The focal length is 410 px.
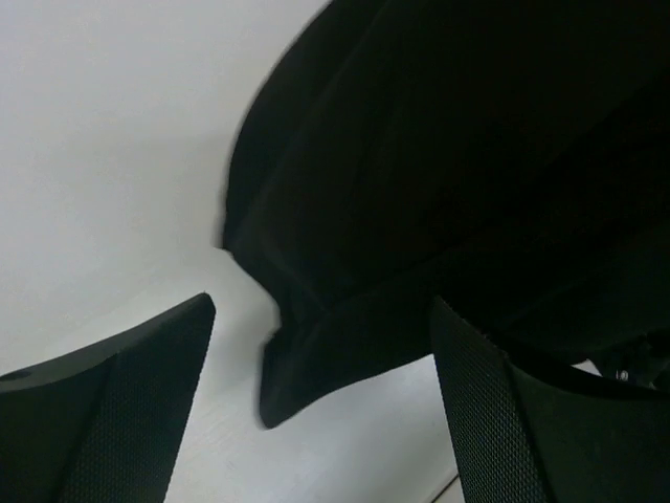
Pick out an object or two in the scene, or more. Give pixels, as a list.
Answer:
- black t-shirt (461, 168)

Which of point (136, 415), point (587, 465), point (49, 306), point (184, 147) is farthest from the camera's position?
point (184, 147)

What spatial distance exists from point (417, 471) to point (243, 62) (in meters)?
0.457

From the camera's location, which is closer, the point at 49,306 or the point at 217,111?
the point at 49,306

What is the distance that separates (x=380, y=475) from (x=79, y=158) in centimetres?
41.2

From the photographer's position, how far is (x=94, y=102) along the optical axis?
15.65 inches

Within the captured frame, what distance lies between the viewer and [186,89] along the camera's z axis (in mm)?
423

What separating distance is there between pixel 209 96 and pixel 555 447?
17.46 inches

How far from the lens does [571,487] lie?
0.065m

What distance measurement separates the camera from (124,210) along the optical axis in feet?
1.257

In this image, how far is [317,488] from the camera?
37.1 centimetres

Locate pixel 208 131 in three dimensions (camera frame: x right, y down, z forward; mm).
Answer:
(-129, -126, 419)

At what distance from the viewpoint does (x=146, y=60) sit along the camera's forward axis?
41.9cm

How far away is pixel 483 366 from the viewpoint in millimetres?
96

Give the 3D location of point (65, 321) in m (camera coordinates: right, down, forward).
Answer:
(-0.233, 0.057, 0.352)

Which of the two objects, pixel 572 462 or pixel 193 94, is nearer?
pixel 572 462

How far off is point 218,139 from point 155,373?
13.99 inches

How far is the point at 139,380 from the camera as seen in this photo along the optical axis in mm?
97
